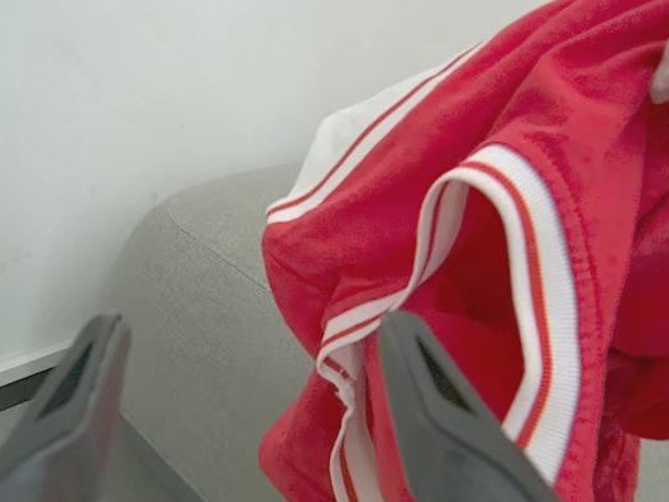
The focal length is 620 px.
camera range to point <77, 55>: 0.575m
farther from lens, the seat located at <210, 305> or the clothing located at <565, 218>: the seat
the seat located at <210, 305> to point <77, 55> straight line: 0.281m
depth reading for point <634, 306>: 0.208m
point <72, 190> rearward offset from point <559, 85>: 0.455m
point <473, 476> camera range: 0.077m
